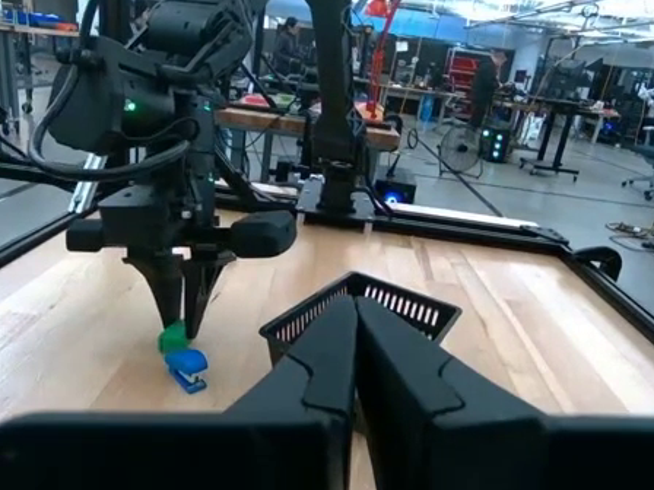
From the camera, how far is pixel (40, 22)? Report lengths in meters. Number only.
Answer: 3.71
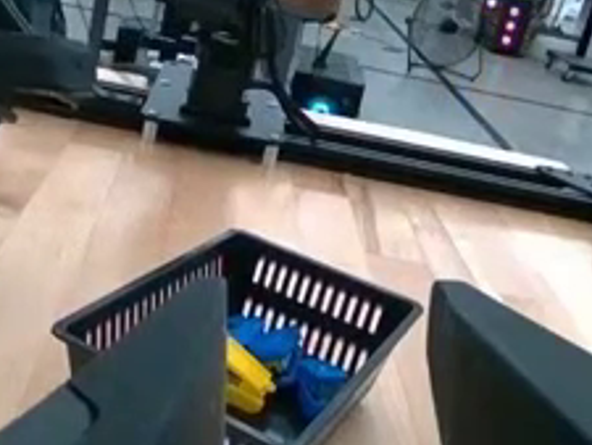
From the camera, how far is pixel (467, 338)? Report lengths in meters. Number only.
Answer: 0.09
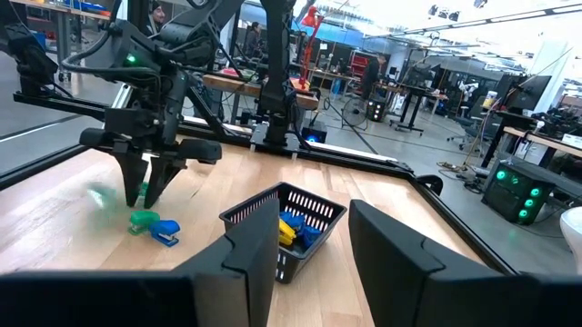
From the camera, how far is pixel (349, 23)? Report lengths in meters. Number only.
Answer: 4.46
